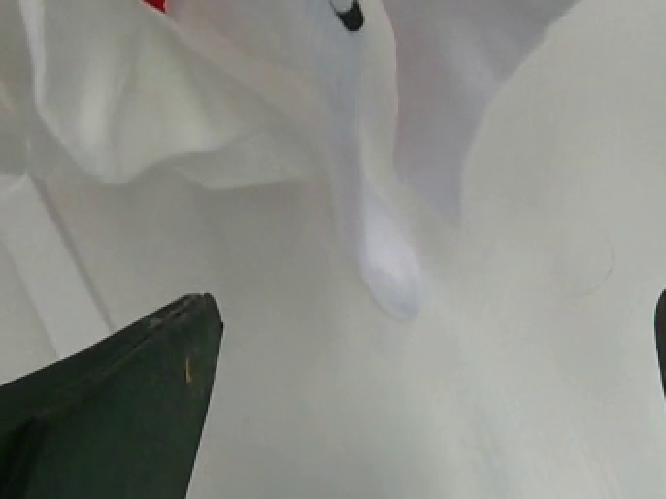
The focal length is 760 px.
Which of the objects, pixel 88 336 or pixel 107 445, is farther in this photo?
pixel 88 336

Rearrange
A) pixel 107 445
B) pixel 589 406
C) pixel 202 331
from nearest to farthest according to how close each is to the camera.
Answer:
1. pixel 107 445
2. pixel 202 331
3. pixel 589 406

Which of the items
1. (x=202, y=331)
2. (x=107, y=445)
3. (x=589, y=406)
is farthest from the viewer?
(x=589, y=406)

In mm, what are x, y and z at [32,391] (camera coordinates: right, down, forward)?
(-38, 18, 103)

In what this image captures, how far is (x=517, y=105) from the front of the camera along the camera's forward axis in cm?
47.2

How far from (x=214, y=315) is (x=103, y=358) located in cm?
4.4

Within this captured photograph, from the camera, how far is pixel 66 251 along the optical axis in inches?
18.66

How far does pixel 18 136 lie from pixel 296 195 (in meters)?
0.17

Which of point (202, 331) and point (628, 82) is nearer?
point (202, 331)

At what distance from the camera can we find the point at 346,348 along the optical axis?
1.445 ft

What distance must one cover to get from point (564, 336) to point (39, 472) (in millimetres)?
378

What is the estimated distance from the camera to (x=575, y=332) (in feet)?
1.41

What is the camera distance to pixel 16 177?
0.49m

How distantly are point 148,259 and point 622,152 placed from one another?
0.975 feet

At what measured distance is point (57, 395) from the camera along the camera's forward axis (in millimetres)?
101

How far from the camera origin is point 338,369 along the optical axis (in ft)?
1.44

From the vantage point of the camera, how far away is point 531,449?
16.29 inches

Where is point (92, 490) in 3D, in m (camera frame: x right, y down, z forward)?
(-0.031, 0.031, 0.103)

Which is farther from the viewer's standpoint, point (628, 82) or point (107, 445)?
point (628, 82)

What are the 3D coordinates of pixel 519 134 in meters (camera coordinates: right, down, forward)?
(0.117, -0.072, 0.466)

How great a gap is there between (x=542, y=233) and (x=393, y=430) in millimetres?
145

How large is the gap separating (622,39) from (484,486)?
29.6cm

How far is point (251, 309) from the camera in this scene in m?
0.45
